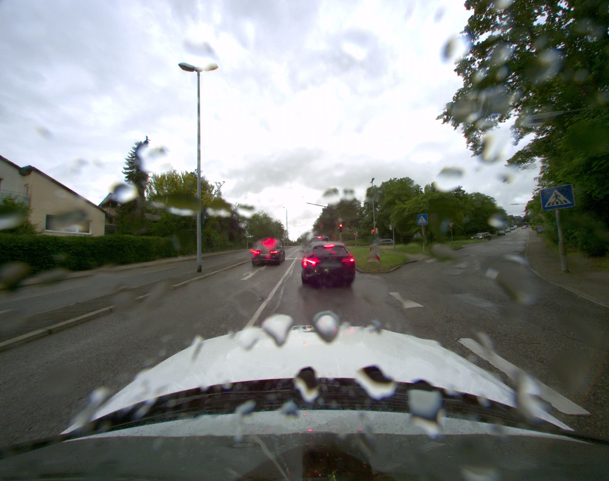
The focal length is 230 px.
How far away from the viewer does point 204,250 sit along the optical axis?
105ft

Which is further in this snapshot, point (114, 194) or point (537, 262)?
point (114, 194)

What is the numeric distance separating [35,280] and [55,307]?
27.6ft

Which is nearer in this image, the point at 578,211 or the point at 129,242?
the point at 578,211

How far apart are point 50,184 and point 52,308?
24168 mm

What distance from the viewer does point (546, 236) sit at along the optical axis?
55.7 feet

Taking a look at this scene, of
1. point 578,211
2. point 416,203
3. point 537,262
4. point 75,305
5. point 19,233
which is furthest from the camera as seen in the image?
point 416,203

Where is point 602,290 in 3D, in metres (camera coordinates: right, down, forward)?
(7.19, 1.24, 5.58)

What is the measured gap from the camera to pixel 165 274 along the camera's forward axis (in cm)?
1169

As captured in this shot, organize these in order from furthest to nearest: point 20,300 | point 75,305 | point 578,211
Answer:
point 578,211
point 20,300
point 75,305

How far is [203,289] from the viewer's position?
24.4 feet

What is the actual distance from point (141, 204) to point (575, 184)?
36056 millimetres

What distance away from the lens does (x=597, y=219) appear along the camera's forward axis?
9157 mm

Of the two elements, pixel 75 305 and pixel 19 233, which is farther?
pixel 19 233

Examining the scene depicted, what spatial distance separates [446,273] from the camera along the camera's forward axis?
9201mm

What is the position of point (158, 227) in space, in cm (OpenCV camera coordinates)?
(-1692, -127, 2569)

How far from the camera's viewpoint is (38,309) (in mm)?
5507

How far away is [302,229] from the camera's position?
24.5 feet

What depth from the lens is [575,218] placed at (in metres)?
10.5

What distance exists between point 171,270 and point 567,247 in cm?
2289

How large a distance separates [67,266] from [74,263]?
0.33 meters

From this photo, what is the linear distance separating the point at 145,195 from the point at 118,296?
26.8 metres

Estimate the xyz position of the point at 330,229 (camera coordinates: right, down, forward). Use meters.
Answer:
(7.07, -3.21, 75.19)
